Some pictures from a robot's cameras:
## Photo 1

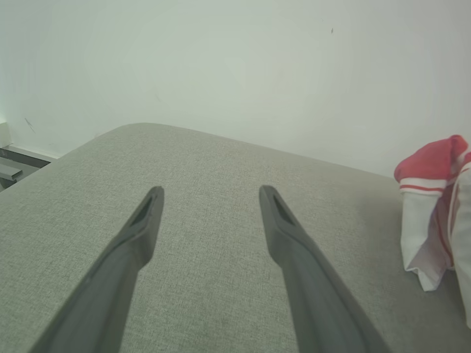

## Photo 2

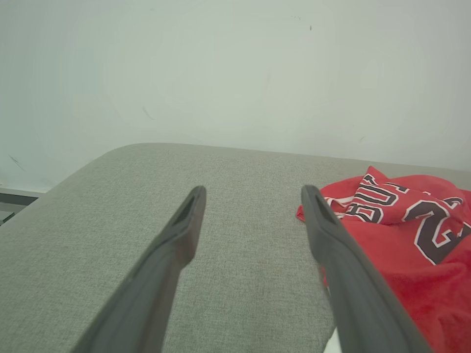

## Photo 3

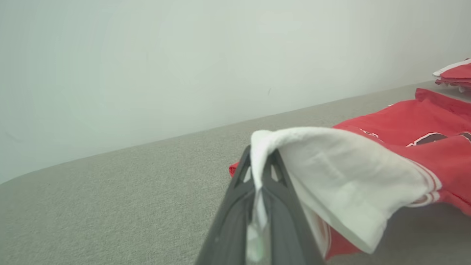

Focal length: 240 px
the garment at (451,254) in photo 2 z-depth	19.6 centimetres.
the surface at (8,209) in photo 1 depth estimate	23.1 centimetres.
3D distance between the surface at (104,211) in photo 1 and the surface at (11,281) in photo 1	10.1 centimetres.
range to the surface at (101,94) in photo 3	54.6 centimetres.
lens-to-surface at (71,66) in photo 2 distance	62.1 centimetres.
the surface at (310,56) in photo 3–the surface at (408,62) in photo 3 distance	35.8 centimetres.
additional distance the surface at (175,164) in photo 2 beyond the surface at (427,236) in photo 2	19.3 centimetres.
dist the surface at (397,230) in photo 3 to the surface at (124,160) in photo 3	38.0 centimetres.
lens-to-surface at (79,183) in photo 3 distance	35.1 centimetres.
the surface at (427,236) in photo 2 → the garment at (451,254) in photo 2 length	2.9 centimetres.
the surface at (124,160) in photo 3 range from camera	38.9 centimetres.
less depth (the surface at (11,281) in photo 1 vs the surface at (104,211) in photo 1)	The surface at (11,281) in photo 1.
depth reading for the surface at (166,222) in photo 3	25.4 centimetres.
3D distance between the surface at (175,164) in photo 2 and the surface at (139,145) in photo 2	15.3 centimetres.
